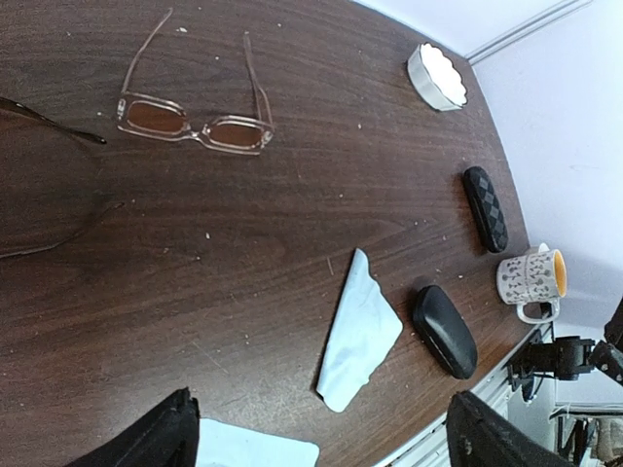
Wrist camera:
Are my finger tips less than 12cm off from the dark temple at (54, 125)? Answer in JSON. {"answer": false}
